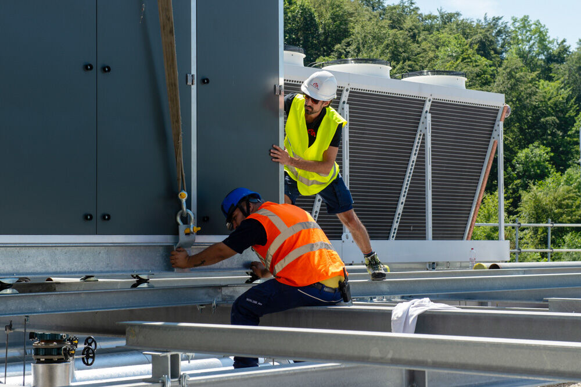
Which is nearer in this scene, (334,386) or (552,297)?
(334,386)

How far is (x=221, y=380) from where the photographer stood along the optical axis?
20.6 ft

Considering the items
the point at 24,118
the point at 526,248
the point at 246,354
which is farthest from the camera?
the point at 526,248

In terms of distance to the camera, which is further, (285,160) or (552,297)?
(552,297)

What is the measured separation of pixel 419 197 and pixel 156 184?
19.6 meters

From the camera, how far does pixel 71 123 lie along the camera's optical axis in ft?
26.6

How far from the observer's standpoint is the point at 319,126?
11.0 m

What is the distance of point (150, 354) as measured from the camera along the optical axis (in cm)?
659

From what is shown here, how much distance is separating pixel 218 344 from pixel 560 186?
7318 centimetres

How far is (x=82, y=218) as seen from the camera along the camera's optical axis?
8248 millimetres

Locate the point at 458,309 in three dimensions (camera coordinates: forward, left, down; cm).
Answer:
(785, -96, 66)

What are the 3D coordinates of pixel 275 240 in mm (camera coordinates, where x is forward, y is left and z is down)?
(8789, 98, 300)

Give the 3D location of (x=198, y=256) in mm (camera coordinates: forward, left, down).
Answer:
(8725, 579, 397)

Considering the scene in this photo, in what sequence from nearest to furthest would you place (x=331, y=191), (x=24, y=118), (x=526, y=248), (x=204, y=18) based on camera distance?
(x=24, y=118)
(x=204, y=18)
(x=331, y=191)
(x=526, y=248)

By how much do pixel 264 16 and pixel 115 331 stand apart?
2488mm

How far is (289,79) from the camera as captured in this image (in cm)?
2313

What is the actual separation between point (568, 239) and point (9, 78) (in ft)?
187

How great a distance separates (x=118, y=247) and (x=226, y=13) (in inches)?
77.0

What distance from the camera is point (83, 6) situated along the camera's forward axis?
8312 mm

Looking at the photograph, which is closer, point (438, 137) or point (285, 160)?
point (285, 160)

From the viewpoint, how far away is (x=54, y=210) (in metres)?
8.05

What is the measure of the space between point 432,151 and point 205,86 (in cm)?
1937

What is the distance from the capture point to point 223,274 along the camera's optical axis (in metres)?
15.4
